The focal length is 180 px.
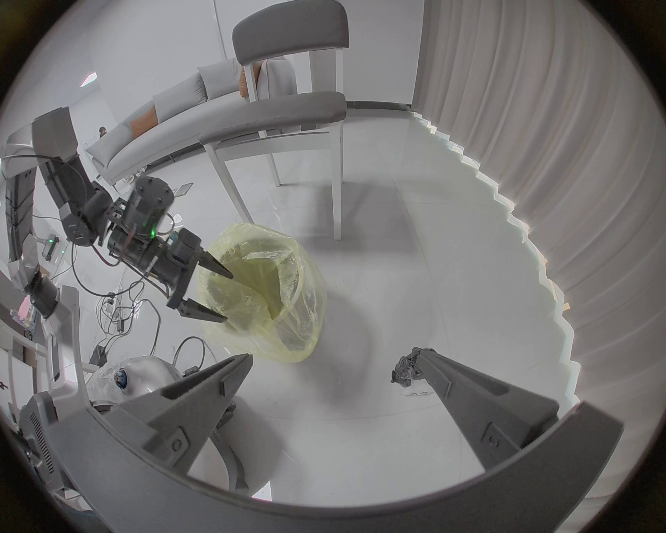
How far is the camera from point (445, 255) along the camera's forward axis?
2.074 ft

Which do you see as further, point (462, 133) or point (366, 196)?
point (462, 133)

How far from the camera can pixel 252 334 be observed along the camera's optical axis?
28.9cm

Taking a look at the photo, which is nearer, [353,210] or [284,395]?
[284,395]

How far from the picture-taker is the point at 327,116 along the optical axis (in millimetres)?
307

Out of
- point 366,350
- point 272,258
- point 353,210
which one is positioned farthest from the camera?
point 353,210

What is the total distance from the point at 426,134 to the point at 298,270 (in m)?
1.769

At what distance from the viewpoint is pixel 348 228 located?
71.6 centimetres

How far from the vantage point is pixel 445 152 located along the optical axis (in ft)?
3.593

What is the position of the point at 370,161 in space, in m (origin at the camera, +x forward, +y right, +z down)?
(0.982, 0.227, -0.631)

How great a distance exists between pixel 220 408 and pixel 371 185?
3.152ft

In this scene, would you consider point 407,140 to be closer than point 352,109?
Yes

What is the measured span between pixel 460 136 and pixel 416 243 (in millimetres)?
1209

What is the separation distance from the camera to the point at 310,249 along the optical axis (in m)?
0.677

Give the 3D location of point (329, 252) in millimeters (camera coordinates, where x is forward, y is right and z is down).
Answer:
(661, -11, -52)

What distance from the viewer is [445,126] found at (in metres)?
1.152

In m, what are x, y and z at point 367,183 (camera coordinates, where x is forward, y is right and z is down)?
(0.867, 0.179, -0.427)

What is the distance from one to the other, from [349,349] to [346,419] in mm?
195

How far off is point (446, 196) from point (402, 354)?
814mm

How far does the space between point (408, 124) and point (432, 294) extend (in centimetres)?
176.9

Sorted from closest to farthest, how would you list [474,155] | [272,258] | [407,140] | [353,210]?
[272,258] → [353,210] → [474,155] → [407,140]

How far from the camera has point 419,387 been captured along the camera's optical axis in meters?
0.418

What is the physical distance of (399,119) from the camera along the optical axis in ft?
4.845
